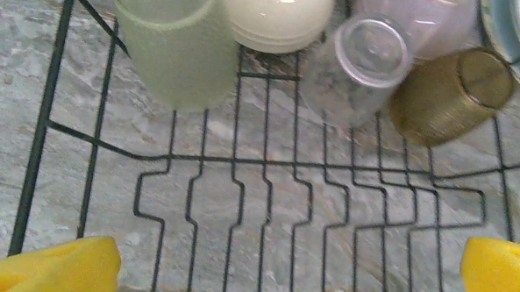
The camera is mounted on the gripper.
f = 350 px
1. Answer right or left: which side of the frosted greenish cup at pixel column 172, row 21 is the gripper on in the image?
right
2. gripper close to the amber cup at pixel column 452, row 96: should it move right or left to line up?
right
3. Which side of the image would the green-striped plate at pixel column 503, row 3 move toward on its way to the lavender bowl at pixel column 416, row 3, the left or the right?
left
4. Seen from the camera, does the frosted greenish cup at pixel column 172, row 21 appear farther or closer than the green-striped plate at pixel column 503, row 3?
closer
5. Regarding the picture, is the lavender bowl at pixel column 416, row 3 down or up from the amber cup at pixel column 452, row 96?
up
6. From where the camera sits, is the lavender bowl at pixel column 416, row 3 farther or closer than the frosted greenish cup at pixel column 172, row 21?
farther
7. Please state whether the amber cup at pixel column 452, row 96 is down or up from the green-striped plate at pixel column 503, row 3 in the image frame.
down
